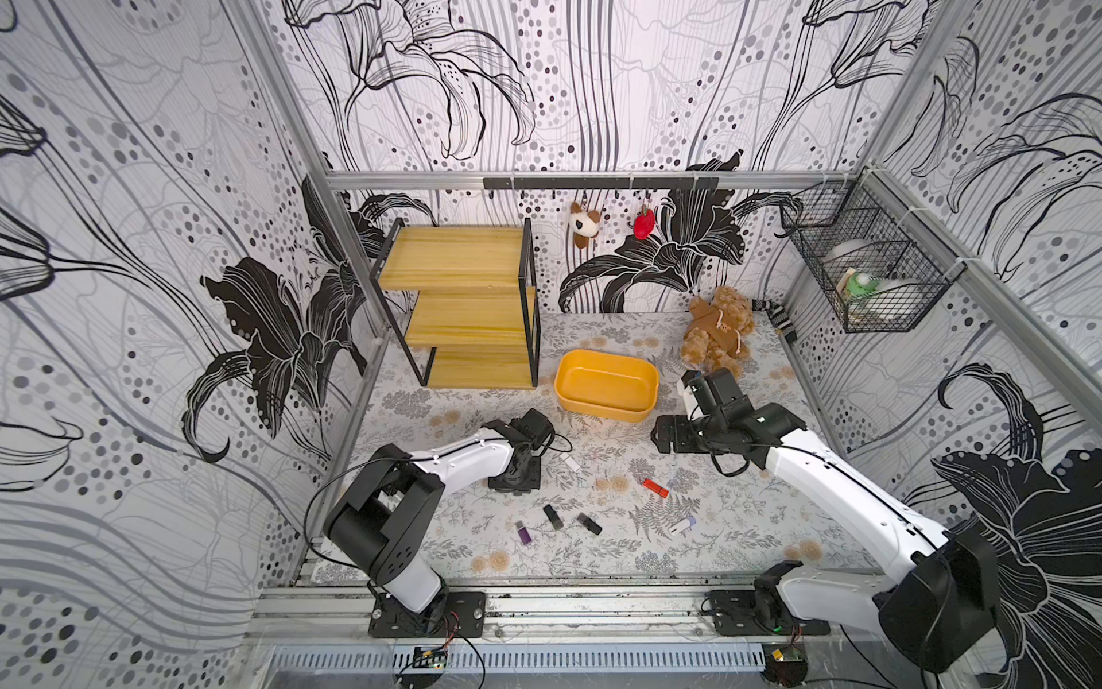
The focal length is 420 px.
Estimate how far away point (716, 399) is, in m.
0.632
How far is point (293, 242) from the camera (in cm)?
85.8
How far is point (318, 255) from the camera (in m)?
0.942
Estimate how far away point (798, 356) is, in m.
1.197
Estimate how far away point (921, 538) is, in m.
0.422
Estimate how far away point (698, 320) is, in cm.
111.0
